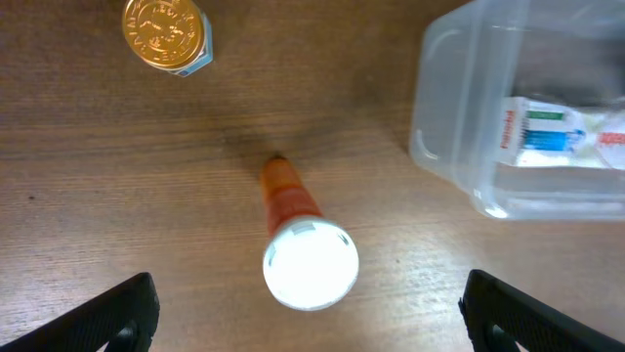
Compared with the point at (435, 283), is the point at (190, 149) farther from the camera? No.
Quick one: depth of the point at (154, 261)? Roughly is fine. Approximately 24 centimetres.
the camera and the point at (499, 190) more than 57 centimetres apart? No.
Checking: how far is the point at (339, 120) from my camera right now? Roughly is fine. Approximately 25 centimetres.
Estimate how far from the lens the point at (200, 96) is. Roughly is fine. Approximately 22 centimetres.
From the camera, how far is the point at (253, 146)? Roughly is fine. Approximately 24 centimetres.
